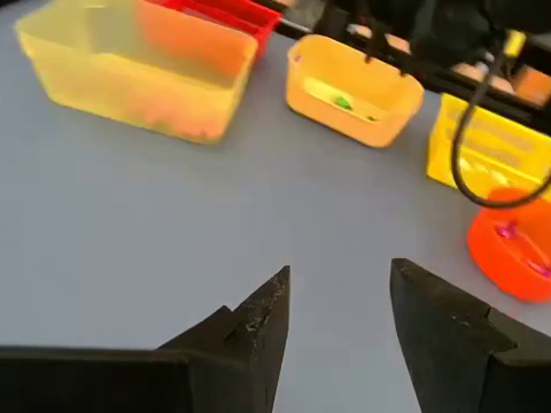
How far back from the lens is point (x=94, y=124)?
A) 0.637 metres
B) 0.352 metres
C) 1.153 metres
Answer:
B
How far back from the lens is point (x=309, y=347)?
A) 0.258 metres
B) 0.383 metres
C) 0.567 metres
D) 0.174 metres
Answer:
A
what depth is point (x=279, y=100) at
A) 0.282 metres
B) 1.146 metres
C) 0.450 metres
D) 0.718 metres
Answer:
C
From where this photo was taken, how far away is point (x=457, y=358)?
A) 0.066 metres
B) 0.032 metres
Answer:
A
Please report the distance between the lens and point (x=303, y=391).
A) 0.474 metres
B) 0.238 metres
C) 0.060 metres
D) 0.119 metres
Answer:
B
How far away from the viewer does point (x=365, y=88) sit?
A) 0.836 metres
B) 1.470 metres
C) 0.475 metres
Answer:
C
